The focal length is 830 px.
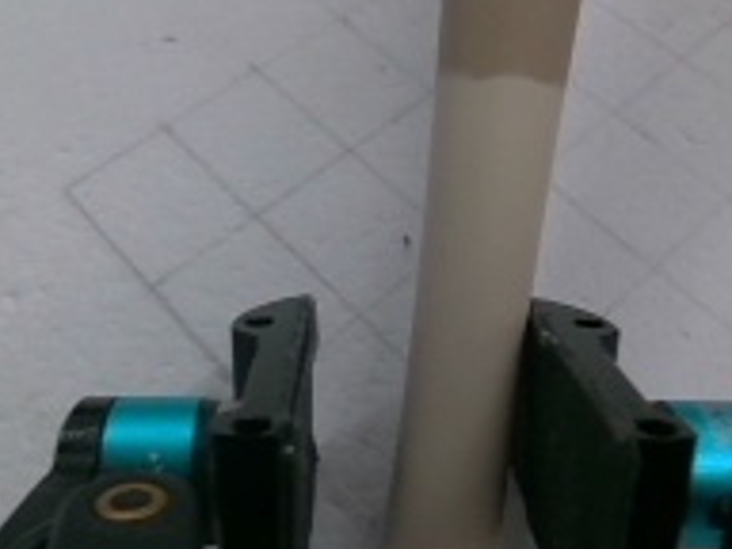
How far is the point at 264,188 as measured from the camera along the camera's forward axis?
13.3 cm

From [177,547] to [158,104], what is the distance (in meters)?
0.097

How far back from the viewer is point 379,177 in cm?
13.5

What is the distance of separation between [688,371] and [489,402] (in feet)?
0.136

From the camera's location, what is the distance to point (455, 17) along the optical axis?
0.094 meters

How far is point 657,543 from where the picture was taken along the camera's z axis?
70 mm

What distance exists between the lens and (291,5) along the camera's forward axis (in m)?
0.156

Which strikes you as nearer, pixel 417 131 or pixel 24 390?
pixel 24 390

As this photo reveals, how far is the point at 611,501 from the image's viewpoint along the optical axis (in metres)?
0.071

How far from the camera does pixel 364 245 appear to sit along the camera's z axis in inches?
5.03

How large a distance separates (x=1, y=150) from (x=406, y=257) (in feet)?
0.224

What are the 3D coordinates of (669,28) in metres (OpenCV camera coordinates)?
(0.055, -0.045, 0.157)

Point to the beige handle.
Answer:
(470, 348)

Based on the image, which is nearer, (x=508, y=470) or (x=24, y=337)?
(x=508, y=470)

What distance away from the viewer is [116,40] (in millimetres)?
149

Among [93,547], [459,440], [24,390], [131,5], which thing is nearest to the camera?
[93,547]

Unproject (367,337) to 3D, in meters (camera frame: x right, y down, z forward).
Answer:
(0.000, 0.009, 0.119)

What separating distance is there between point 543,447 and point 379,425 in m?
0.026
